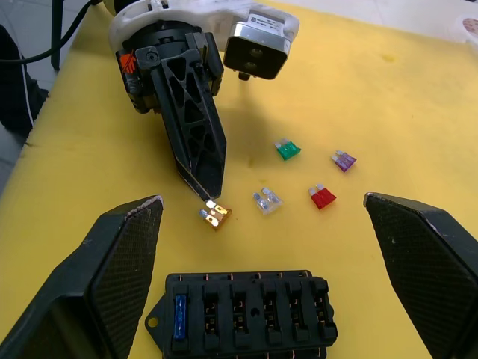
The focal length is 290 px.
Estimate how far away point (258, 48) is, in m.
0.192
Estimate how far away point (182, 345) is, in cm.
13.8
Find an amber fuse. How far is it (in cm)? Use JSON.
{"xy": [215, 215], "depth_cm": 20.1}
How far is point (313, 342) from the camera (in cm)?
15.4
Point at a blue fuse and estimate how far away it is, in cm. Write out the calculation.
Position in the image: (180, 310)
Edge pixels: (179, 339), (180, 295)
Apparent span = √((180 − 179)² + (339 − 295)²) = 44 px
True span ≈ 2.0 cm
Depth = focal length × true span ÷ apparent span = 290 × 2.0 ÷ 44 = 13.2 cm
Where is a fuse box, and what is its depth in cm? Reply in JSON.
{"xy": [250, 308], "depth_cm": 15.6}
